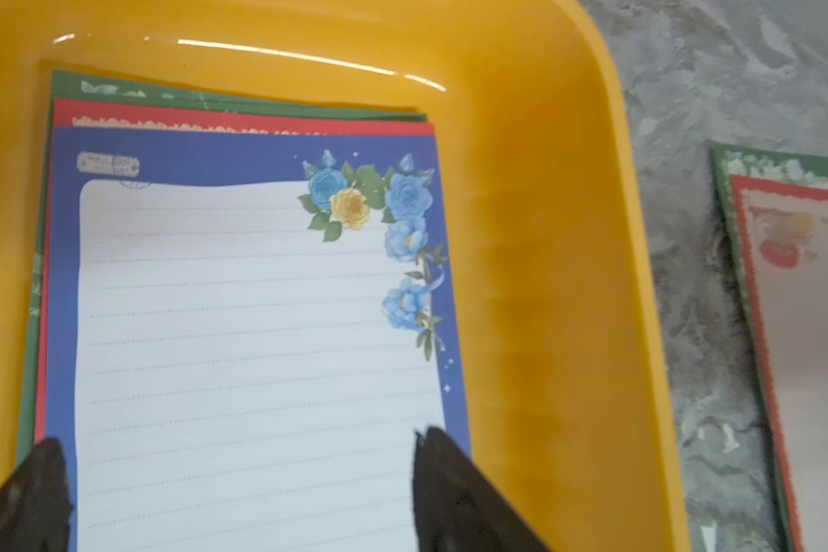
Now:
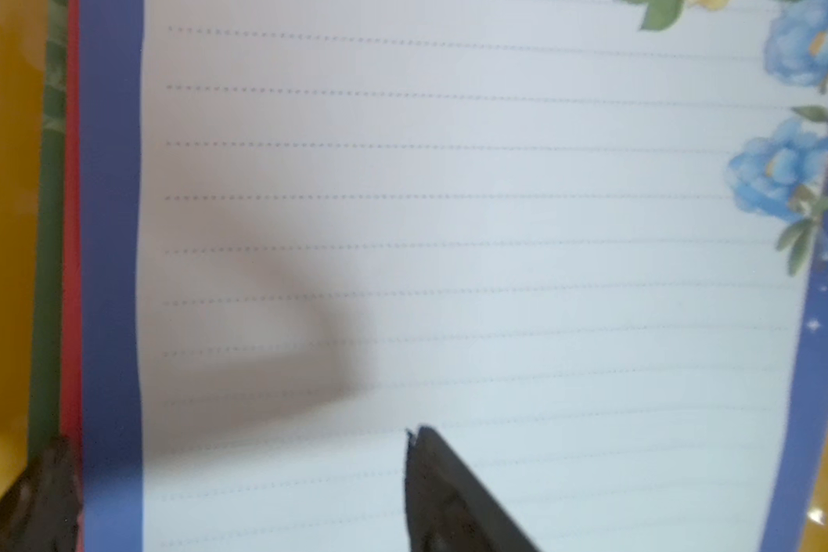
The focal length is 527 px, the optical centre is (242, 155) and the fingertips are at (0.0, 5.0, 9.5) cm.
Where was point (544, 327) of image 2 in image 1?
[299, 402]
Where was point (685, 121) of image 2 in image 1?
[355, 284]
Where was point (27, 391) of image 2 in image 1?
[16, 455]
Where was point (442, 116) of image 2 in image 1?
[230, 291]
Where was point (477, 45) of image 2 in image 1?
[244, 256]
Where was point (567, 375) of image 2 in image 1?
[317, 431]
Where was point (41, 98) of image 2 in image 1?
[29, 299]
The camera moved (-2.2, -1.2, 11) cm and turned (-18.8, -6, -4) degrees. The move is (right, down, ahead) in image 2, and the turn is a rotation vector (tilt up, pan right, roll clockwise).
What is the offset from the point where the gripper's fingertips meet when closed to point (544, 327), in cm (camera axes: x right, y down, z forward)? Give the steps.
In image 1: (299, 402)
Lens distortion: small
Corrected for the turn = (299, 402) rotated by (18.8, 6, 4) degrees = (338, 220)
Parallax in x = 338 - 544 = -206 px
Pixels from centre = 338 - 242 = 96 px
Depth = (focal length × move right - pixels from centre × move ahead) / parallax = (527 × (-2.2) - 96 × 11) / (-206) = (-1159.4 - 1056) / (-206) = -2215.4 / (-206) = 10.8 cm
Right of the camera ≈ 6.2 cm
Down from the camera ≈ 3.3 cm
From the fingertips = (right, down, depth) - fingertips = (6.2, 3.3, 10.8) - (0.0, 5.0, 9.5) = (6.2, -1.7, 1.3) cm
Between the fingers? no
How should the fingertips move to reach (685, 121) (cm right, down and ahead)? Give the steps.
In image 1: (355, 284)
Lens distortion: small
Corrected for the turn = (355, 284) rotated by (18.8, 6, 4) degrees = (407, 119)
Parallax in x = 407 - 685 = -278 px
Pixels from centre = 407 - 242 = 165 px
Depth = (focal length × move right - pixels from centre × move ahead) / parallax = (527 × (-2.2) - 165 × 11) / (-278) = (-1159.4 - 1815) / (-278) = -2974.4 / (-278) = 10.7 cm
Right of the camera = (x - centre x) × depth / focal length = (685 - 242) × 10.7 / 527 = 9.0 cm
Down from the camera = (y - centre y) × depth / focal length = (121 - 155) × 10.7 / 527 = -0.7 cm
From the fingertips = (right, down, depth) - fingertips = (9.0, -0.7, 10.7) - (0.0, 5.0, 9.5) = (9.0, -5.7, 1.2) cm
Between the fingers? no
